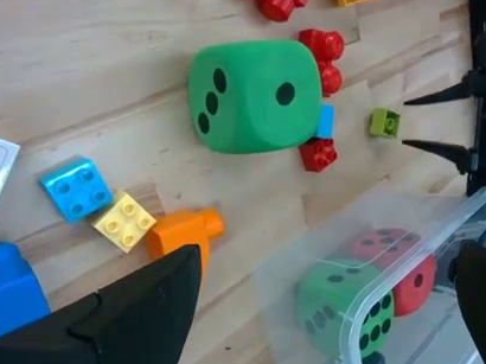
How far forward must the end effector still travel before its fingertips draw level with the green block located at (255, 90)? The green block located at (255, 90) is 17.2 cm ahead.
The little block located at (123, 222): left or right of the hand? Easy: left.
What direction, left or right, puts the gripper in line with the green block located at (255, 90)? Left, as far as I can tell.
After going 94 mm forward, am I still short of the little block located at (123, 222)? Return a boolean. true
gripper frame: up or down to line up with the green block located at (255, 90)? To aim directly at the green block located at (255, 90), the end effector must shift, in its own frame, up.
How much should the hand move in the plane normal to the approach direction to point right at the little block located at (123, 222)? In the tool frame, pointing the fingers straight at the little block located at (123, 222) calls for a shift of 13.0 cm to the left and 5.9 cm down.
